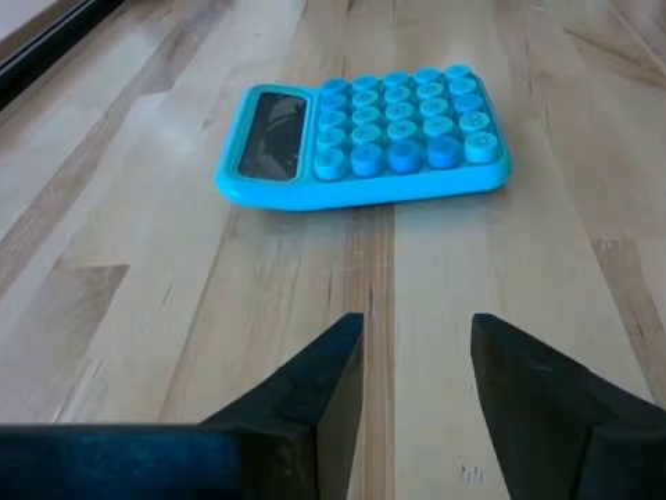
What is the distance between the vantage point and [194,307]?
0.719ft

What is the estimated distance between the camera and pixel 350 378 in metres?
0.081

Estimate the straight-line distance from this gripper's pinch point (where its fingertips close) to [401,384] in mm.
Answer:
72

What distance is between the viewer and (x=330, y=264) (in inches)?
8.69

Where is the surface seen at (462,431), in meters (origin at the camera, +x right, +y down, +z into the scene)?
(0.046, 0.065, 0.155)

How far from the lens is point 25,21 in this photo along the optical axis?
571 mm

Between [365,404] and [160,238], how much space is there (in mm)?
154

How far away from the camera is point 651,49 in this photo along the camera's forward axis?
30.6cm

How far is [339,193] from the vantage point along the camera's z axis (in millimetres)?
226

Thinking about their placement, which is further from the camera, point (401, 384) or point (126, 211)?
point (126, 211)

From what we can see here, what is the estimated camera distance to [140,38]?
1.592ft

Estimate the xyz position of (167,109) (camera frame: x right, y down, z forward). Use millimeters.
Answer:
(-128, -109, 364)

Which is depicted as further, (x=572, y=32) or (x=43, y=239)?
(x=572, y=32)

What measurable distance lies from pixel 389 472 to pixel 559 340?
84 mm

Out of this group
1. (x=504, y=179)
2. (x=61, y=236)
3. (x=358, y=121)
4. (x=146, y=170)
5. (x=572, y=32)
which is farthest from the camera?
(x=572, y=32)

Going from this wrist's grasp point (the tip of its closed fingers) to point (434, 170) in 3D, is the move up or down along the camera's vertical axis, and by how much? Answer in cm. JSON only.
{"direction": "up", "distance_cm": 6.0}

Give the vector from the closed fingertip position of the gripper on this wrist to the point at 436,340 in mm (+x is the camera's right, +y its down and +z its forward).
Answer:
(21, 17, 74)

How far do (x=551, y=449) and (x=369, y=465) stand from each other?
103mm

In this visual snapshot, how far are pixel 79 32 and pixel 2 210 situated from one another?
30.7 centimetres

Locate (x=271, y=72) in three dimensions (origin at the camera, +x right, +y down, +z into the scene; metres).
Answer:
(-0.050, -0.146, 0.379)

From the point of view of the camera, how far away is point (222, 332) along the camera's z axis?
20.6cm

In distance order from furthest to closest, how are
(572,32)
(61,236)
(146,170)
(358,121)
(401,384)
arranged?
(572,32), (146,170), (61,236), (358,121), (401,384)

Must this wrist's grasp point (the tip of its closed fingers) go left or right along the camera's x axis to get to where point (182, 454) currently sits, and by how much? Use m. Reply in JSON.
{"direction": "left", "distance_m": 0.033}

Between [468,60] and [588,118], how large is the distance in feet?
0.370

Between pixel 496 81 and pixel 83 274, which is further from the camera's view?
pixel 496 81

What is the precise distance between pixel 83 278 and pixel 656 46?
0.408 meters

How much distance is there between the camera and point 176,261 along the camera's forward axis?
243mm
